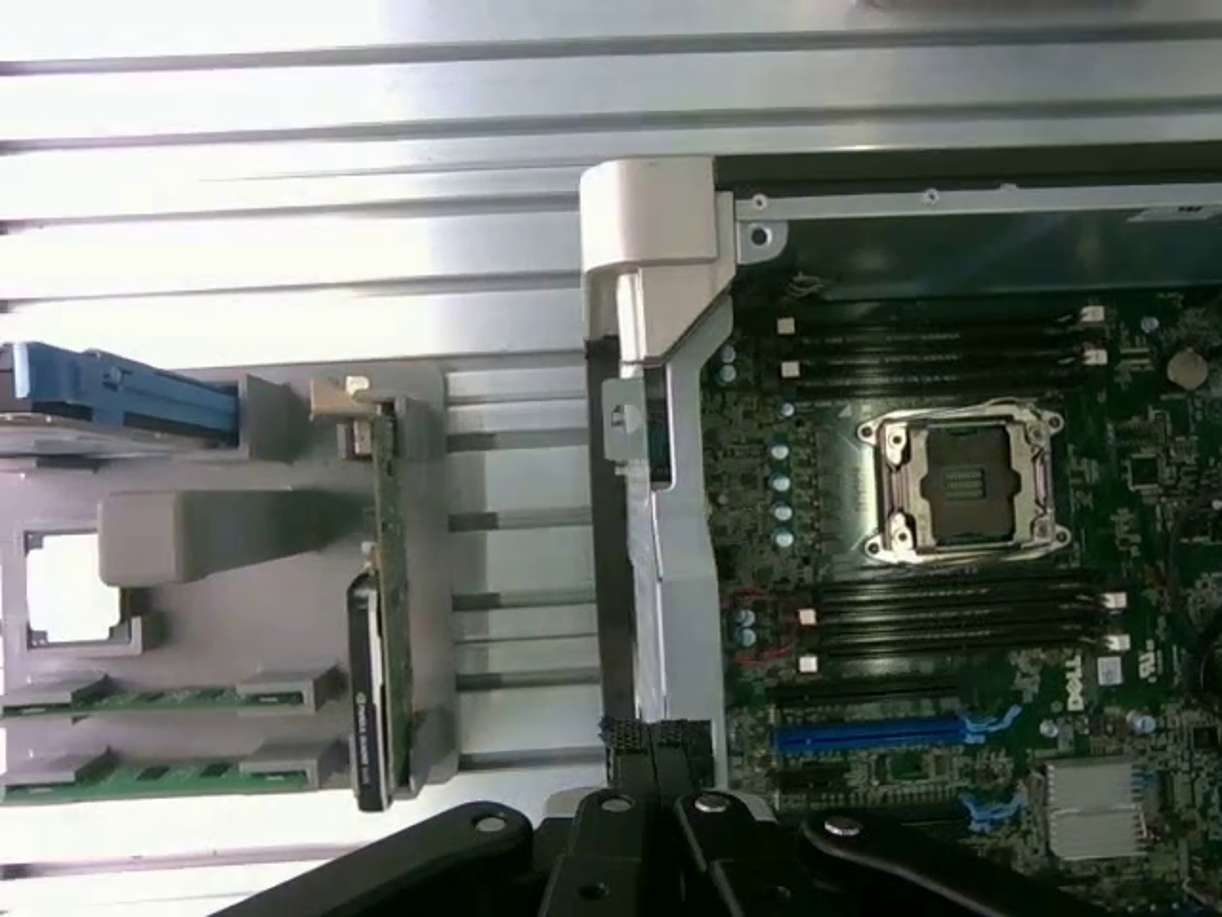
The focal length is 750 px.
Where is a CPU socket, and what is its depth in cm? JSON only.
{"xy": [961, 484], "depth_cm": 36.2}
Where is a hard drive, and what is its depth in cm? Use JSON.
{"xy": [115, 392], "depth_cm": 24.6}
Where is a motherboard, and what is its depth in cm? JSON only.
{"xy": [955, 574], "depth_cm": 36.2}
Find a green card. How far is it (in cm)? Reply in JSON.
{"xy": [382, 516], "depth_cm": 29.5}
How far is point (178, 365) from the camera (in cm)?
37.4
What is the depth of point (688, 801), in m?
0.113
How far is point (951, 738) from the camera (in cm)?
35.4
